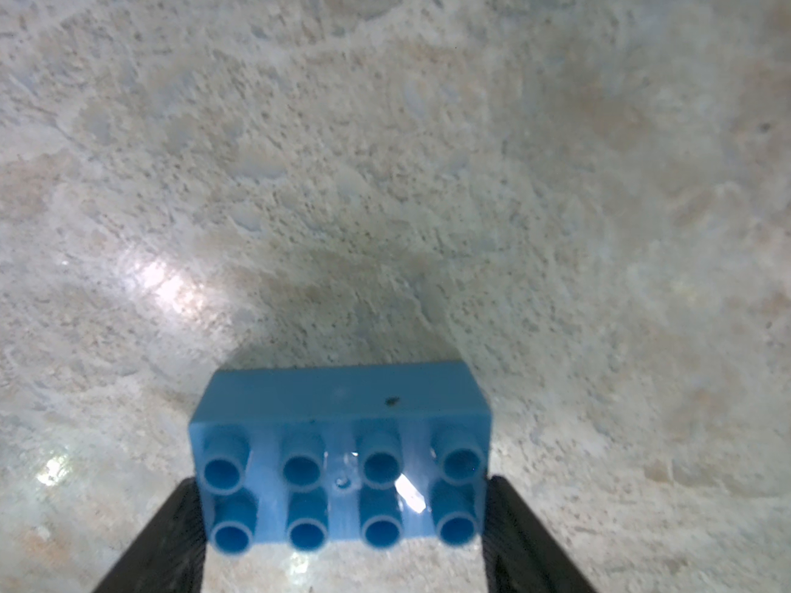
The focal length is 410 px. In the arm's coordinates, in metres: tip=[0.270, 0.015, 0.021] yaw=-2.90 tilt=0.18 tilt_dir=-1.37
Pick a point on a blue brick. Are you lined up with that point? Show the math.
Blue brick: at (339, 412)
Spot straight below the gripper: (344, 493)
Gap right in the image ≈ -0.002 m
Gap up in the image ≈ 0.022 m
Image right, in the arm's axes = (cos(yaw), sin(yaw)) = (cos(-2.90), sin(-2.90)) = (-0.971, -0.239)
Image up, in the arm's axes = (-sin(yaw), cos(yaw)) = (0.239, -0.971)
Move = gap right × image right + gap up × image up = -0.002 × (-0.971, -0.239) + 0.022 × (0.239, -0.971) = (0.007, -0.021) m
Target = tip + move = (0.270, 0.015) + (0.007, -0.021) = (0.277, -0.006) m
Distance to move = √(0.007² + (-0.021)²) = 0.022 m
Lined up (within 0.02 m)? 0.022 ≥ 0.02, so no
